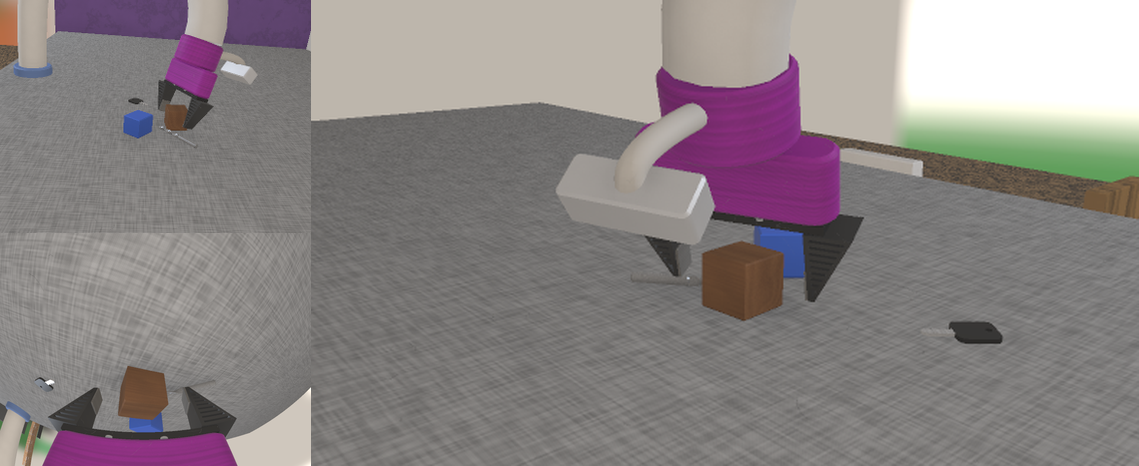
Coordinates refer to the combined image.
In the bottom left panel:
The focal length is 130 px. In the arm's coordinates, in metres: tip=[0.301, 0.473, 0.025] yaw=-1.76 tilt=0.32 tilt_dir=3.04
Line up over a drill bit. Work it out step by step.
Drill bit: pixel (194, 387)
Spot straight below the gripper: (141, 382)
Gap right in the image: about 0.058 m
Gap up in the image: about -0.008 m
Image right, in the arm's axes = (cos(yaw), sin(yaw)) = (cos(-1.76), sin(-1.76)) = (-0.188, -0.982)
Image up, in the arm's axes = (-sin(yaw), cos(yaw)) = (0.982, -0.188)
Move = gap right * image right + gap up * image up = 0.058 * (-0.188, -0.982) + (-0.008) * (0.982, -0.188) = (-0.019, -0.055) m
Goal = tip + move = (0.301, 0.473) + (-0.019, -0.055) = (0.282, 0.418) m
Length of the move = sqrt((-0.019)^2 + (-0.055)^2) = 0.058 m
Lined up before the move (within 0.02 m)? 0.058 >= 0.02, so no
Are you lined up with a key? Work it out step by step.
Key: pixel (44, 384)
Spot straight below the gripper: (141, 382)
Gap right in the image: about -0.129 m
Gap up in the image: about -0.004 m
Image right, in the arm's axes = (cos(yaw), sin(yaw)) = (cos(-1.76), sin(-1.76)) = (-0.188, -0.982)
Image up, in the arm's axes = (-sin(yaw), cos(yaw)) = (0.982, -0.188)
Move = gap right * image right + gap up * image up = -0.129 * (-0.188, -0.982) + (-0.004) * (0.982, -0.188) = (0.020, 0.127) m
Goal = tip + move = (0.301, 0.473) + (0.020, 0.127) = (0.321, 0.600) m
Length of the move = sqrt(0.020^2 + 0.127^2) = 0.129 m
Lined up (within 0.02 m)? 0.129 >= 0.02, so no
